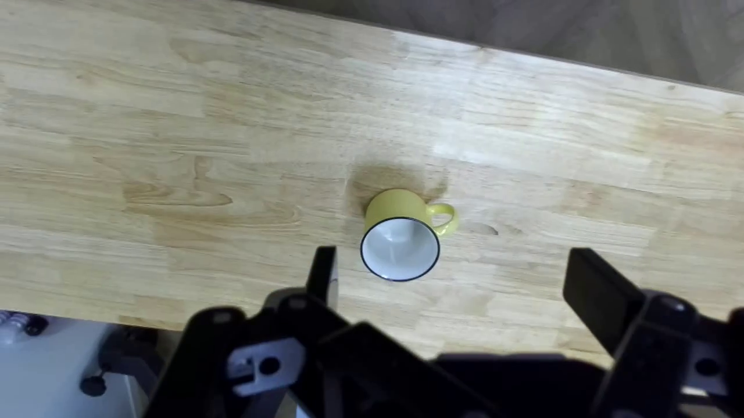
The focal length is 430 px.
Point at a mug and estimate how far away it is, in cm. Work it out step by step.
Position in the image: (399, 248)
Edges: (389, 280), (419, 196)
Size in the image = sqrt((419 - 389)**2 + (280 - 196)**2) = 89 px
Physical size ~ 11.3 cm
Depth = focal length * physical size / size in the image = 430 * 11.3 / 89 = 54.6 cm
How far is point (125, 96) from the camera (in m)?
0.51
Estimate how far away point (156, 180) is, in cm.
56.5
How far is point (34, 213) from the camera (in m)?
0.59
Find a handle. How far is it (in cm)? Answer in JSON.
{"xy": [435, 209], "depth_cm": 55.4}
